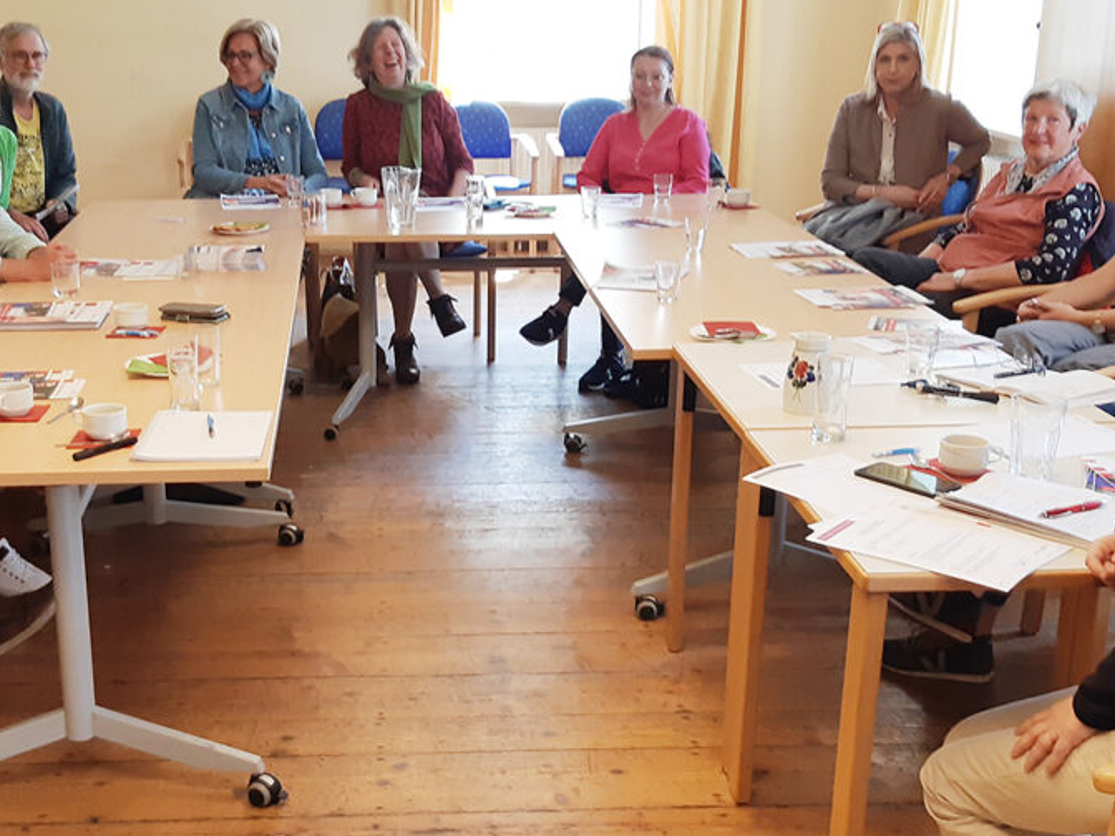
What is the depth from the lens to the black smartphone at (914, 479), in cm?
193.8
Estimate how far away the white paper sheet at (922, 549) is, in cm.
173.9
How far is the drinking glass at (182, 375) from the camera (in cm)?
225.0
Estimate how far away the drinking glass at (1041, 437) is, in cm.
201.2
